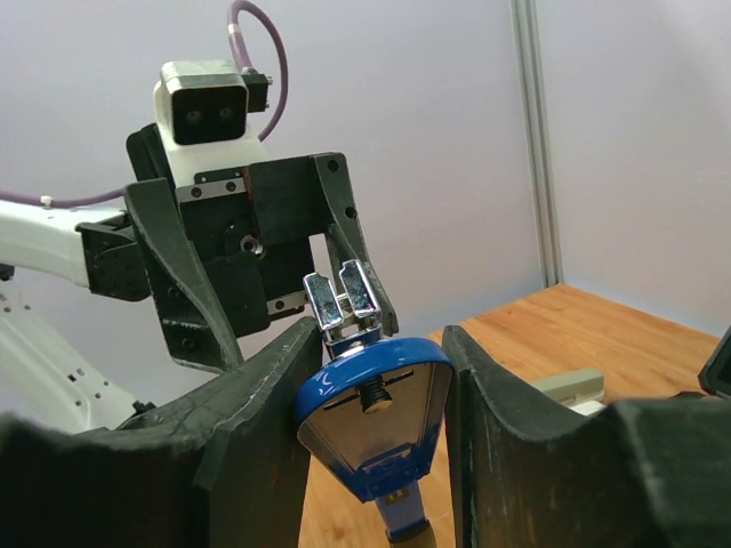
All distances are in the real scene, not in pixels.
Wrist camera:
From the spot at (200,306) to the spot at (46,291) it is 64.0 centimetres.
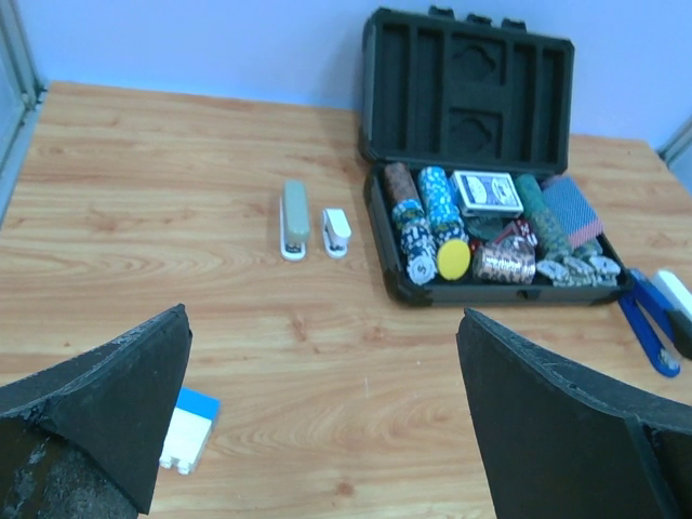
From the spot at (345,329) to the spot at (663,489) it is 47.0 centimetres.
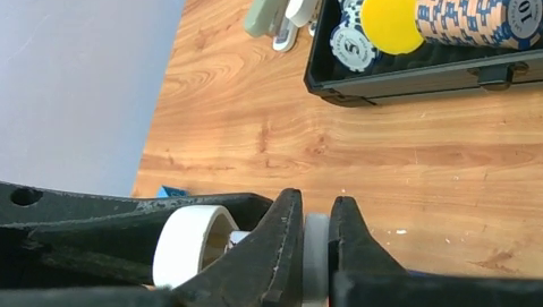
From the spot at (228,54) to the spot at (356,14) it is 29.2 centimetres.
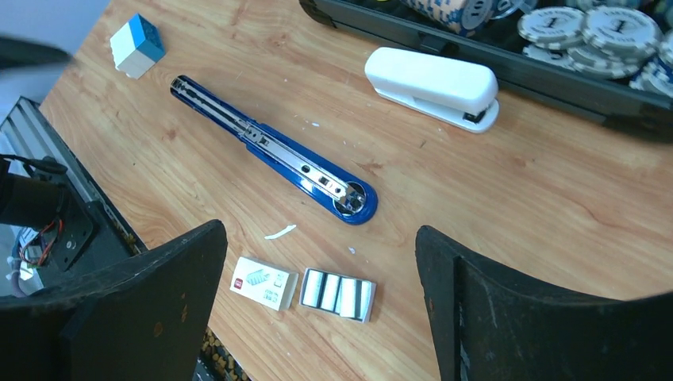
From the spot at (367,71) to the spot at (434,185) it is 10.5 centimetres.
